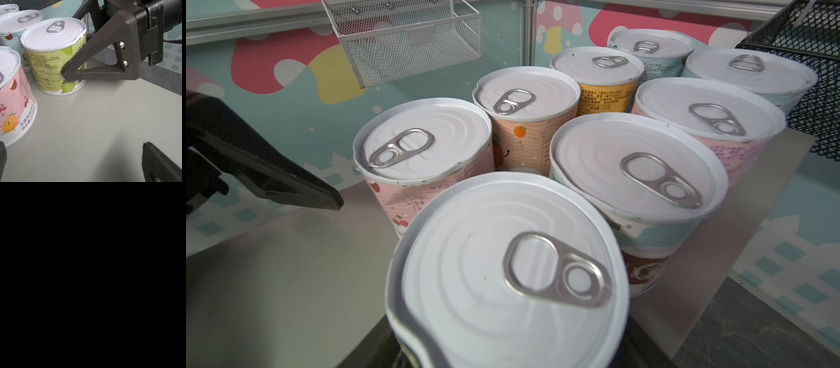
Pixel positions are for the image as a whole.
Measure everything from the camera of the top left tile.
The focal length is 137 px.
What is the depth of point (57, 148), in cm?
12.4
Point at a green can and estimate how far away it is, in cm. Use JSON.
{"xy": [47, 60], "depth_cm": 13.8}
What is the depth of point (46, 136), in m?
0.133
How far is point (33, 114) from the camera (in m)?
0.145
